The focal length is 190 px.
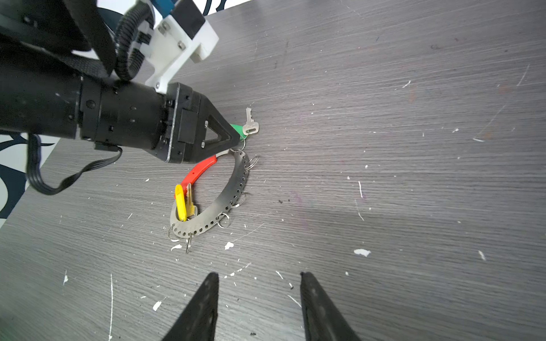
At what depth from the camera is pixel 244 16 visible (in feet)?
1.436

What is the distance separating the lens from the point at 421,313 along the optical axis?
0.143m

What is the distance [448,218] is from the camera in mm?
160

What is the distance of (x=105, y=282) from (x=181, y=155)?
0.740 ft

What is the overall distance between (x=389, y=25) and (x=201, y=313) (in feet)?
1.243

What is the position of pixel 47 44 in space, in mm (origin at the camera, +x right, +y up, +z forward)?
(-127, 72, 114)

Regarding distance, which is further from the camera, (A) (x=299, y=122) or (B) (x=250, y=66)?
(B) (x=250, y=66)

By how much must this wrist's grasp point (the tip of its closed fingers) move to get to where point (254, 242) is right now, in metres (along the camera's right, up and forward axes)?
(-0.005, -0.022, 0.116)

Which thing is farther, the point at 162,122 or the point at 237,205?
the point at 237,205

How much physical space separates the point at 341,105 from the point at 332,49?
10.7 cm

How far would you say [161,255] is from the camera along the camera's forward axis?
0.247 m

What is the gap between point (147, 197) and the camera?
0.300 m

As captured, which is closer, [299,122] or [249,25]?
[299,122]

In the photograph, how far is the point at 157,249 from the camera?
0.252 meters

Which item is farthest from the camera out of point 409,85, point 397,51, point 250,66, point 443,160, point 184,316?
point 250,66

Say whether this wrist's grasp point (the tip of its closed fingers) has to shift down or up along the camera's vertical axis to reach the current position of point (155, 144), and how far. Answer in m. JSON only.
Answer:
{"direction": "up", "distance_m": 0.075}

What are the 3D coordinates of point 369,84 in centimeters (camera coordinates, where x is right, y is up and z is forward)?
(13.9, 10.6, 24.3)

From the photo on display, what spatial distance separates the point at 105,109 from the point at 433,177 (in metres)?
0.287

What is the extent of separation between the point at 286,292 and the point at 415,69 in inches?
10.98

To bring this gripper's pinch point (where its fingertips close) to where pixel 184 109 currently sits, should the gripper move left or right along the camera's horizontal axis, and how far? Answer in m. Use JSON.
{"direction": "left", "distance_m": 0.065}

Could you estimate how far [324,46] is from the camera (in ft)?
0.987

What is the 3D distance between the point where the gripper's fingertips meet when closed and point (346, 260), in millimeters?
115

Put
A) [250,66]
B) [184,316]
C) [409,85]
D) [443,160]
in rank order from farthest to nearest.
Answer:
[250,66] → [409,85] → [443,160] → [184,316]

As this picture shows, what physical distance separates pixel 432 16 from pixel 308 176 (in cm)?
26.5

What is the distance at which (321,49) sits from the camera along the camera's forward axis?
0.301 meters

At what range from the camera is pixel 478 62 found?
0.207 metres

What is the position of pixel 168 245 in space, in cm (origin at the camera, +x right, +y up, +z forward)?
(-11.9, -8.9, 24.9)
